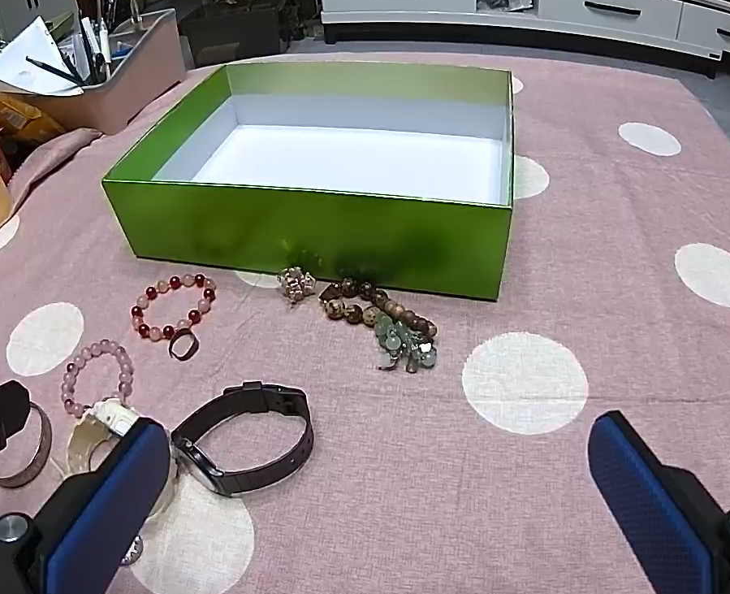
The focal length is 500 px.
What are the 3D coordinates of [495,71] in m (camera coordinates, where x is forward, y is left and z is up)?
(0.393, -0.113, 0.195)

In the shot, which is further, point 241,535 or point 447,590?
point 241,535

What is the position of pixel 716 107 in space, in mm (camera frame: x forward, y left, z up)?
(1444, -1325, 703)

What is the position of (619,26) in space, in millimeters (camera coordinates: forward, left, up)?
(1561, -989, 1050)

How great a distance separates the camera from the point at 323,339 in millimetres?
303

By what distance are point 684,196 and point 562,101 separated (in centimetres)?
19.1

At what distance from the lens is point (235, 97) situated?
46.7 centimetres

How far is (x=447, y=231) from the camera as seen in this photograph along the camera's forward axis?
0.912 ft

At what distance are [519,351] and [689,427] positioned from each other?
0.377ft

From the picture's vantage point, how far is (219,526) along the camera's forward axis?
225 millimetres

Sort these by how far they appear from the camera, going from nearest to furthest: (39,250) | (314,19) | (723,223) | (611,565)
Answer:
1. (611,565)
2. (723,223)
3. (39,250)
4. (314,19)

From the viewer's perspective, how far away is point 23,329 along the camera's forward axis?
0.321m

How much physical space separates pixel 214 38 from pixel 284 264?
174.3 cm

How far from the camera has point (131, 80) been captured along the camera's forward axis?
521mm

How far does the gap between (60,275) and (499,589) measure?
0.383 meters

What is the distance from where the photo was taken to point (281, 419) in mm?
267

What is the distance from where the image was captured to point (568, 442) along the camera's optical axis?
0.242 meters

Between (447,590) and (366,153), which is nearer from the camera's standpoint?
(447,590)

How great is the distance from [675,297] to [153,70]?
0.625 m

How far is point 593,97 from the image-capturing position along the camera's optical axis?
508 millimetres

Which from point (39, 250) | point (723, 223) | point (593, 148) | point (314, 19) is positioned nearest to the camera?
point (723, 223)

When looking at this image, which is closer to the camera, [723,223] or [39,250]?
[723,223]

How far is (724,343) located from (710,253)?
0.305 feet
